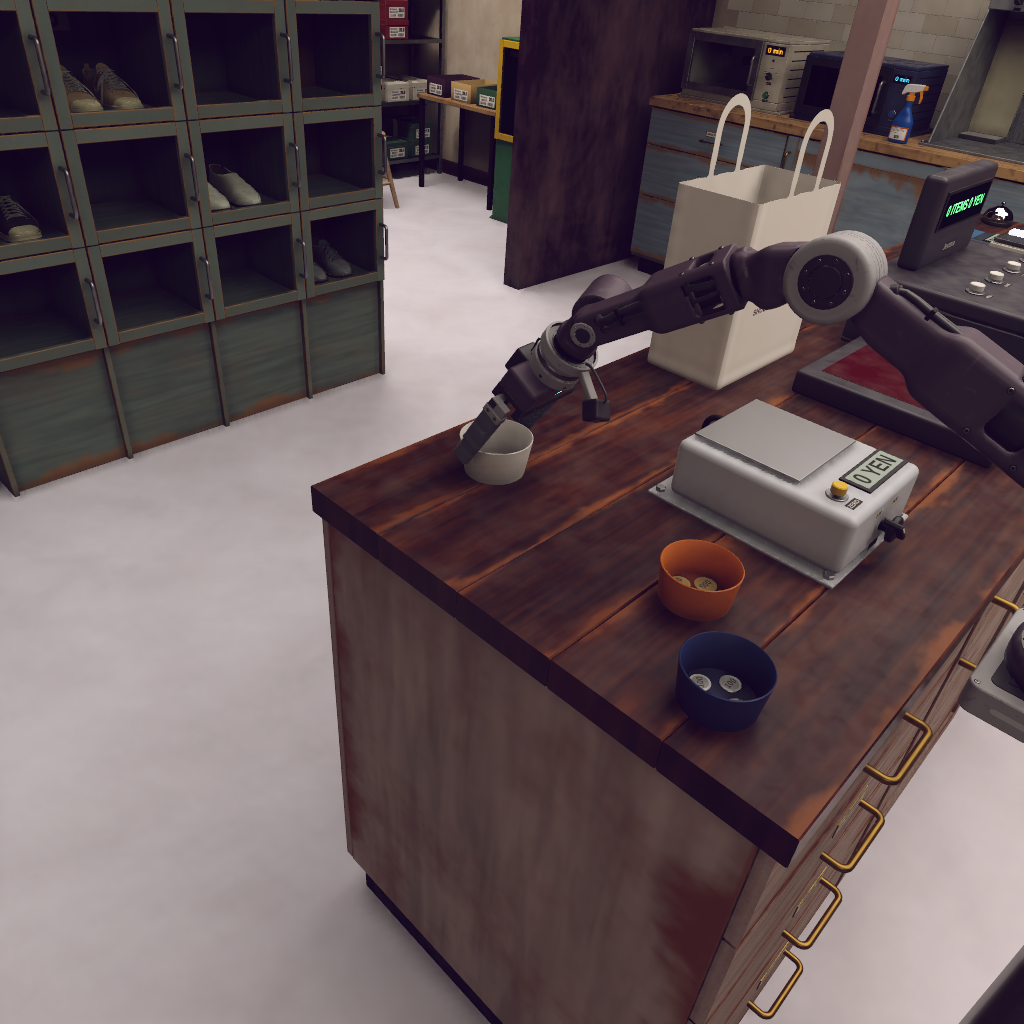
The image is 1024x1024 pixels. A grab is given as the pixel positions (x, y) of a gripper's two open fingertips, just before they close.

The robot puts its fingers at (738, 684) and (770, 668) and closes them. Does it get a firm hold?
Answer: Yes

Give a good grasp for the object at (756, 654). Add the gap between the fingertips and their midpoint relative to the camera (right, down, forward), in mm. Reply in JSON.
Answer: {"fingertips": [[670, 700], [769, 719]], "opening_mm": 90, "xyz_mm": [190, 181, 744]}

